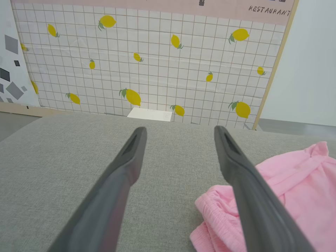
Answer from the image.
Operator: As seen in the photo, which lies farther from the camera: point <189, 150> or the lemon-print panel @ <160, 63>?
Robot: The lemon-print panel @ <160, 63> is deeper.
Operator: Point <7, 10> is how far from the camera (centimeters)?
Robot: 77.2 centimeters or so.
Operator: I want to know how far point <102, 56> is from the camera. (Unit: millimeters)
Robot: Around 844 millimeters.
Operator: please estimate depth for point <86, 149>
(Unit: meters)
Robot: I'd estimate 0.319 meters.
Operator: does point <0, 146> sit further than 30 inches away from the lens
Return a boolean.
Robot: False
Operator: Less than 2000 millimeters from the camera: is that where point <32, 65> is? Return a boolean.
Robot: True
